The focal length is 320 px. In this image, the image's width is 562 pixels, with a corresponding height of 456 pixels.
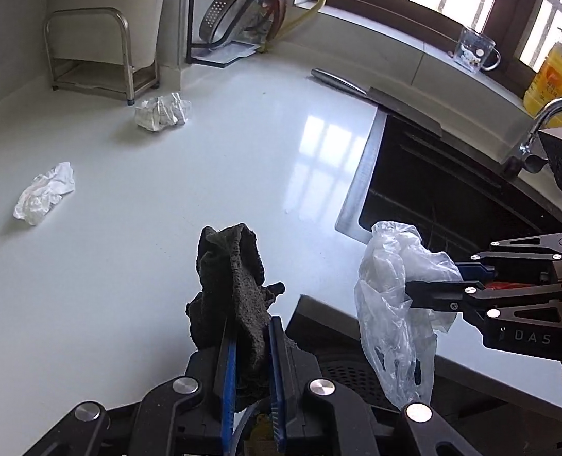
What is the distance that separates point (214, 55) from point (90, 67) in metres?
0.26

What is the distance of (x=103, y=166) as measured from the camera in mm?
350

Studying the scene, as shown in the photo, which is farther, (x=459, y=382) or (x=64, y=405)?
(x=459, y=382)

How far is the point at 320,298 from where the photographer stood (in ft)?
0.96

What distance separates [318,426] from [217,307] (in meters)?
0.06

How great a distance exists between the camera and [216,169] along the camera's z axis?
38.2cm

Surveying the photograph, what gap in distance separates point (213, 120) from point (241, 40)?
0.917 feet

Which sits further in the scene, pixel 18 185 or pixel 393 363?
pixel 18 185

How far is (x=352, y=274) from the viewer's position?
0.32 metres

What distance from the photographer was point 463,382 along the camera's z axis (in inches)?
11.33

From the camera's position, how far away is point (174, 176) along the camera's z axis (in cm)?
36.0

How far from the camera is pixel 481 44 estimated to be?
517 mm

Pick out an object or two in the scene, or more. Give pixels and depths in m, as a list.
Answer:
- crumpled white tissue (43,199): 0.276 m
- dark grey rag (231,285): 0.114 m
- crumpled paper ball (163,110): 0.388 m
- white counter (99,262): 0.266 m

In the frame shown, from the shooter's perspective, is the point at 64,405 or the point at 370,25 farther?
the point at 370,25

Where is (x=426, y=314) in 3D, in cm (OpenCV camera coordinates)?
(9.4, 5.3, 18.0)

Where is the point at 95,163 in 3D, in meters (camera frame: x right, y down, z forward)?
(-0.237, -0.086, 0.350)

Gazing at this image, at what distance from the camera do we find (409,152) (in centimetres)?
63.7

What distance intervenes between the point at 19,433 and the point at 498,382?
47.6cm
